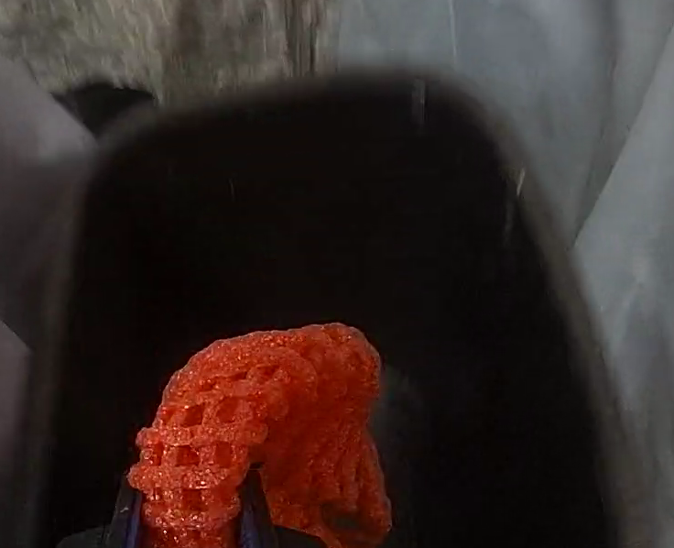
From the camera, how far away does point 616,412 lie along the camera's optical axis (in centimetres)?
16.9

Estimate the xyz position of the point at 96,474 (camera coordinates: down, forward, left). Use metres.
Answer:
(0.077, 0.193, 0.091)

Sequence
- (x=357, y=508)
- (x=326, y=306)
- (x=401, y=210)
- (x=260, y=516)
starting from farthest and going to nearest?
(x=326, y=306), (x=401, y=210), (x=357, y=508), (x=260, y=516)

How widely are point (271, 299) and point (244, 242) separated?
0.190ft

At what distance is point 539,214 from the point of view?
218 mm

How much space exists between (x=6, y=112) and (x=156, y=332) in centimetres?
14.5

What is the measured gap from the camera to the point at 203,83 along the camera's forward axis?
74.4 centimetres

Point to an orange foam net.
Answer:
(263, 460)

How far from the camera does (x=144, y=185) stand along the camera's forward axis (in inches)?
10.61

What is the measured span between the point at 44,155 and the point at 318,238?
0.169 metres

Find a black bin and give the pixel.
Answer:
[555,341]

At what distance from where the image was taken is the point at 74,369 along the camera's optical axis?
0.193m

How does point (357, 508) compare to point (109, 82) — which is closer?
point (357, 508)

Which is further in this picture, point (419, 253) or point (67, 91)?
point (67, 91)

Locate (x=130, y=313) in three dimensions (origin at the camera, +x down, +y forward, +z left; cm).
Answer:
(1.9, 26.1, 10.0)

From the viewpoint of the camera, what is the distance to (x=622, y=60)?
10.54 inches

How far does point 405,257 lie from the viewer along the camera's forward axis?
0.361 meters

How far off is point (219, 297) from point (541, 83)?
261 mm

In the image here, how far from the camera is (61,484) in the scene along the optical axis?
0.165 m
